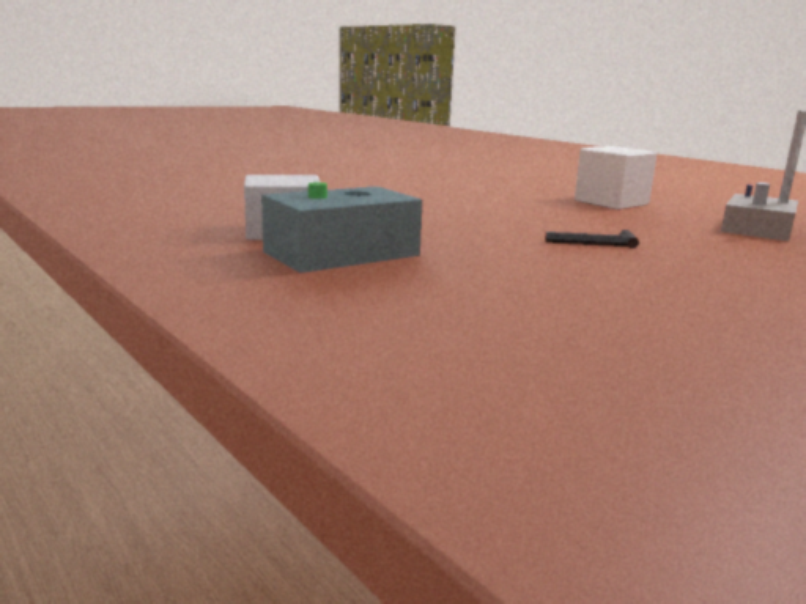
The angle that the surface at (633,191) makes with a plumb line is 0°.
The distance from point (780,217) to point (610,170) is 13.8 cm.
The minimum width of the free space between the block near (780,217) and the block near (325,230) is 24.7 cm.
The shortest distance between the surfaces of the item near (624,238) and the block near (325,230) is 9.5 cm.
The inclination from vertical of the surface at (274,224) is 0°.
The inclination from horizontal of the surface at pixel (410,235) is 90°.
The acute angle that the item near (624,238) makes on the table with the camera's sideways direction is 4°.
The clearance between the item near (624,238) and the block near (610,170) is 11.0 cm.
